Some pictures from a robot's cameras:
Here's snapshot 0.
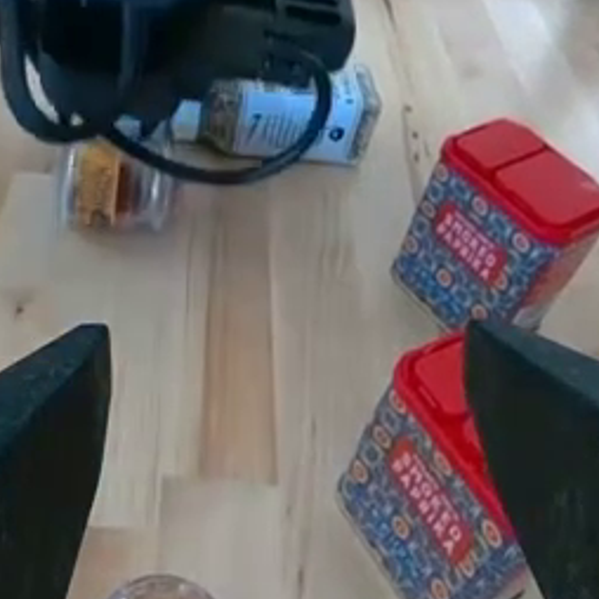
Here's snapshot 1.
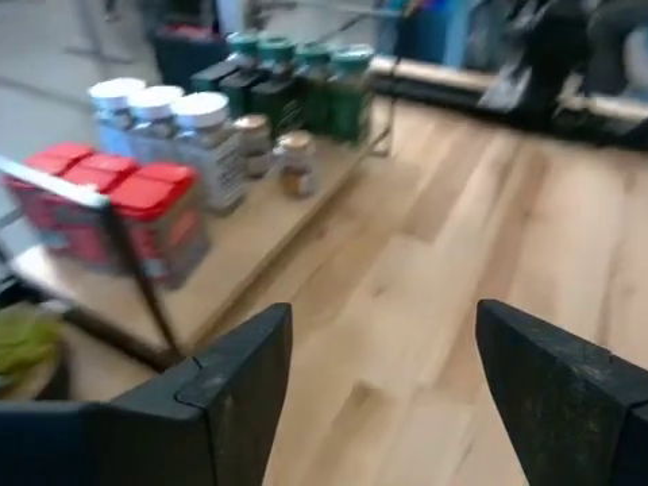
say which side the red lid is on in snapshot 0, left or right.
Right

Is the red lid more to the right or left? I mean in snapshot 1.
Left

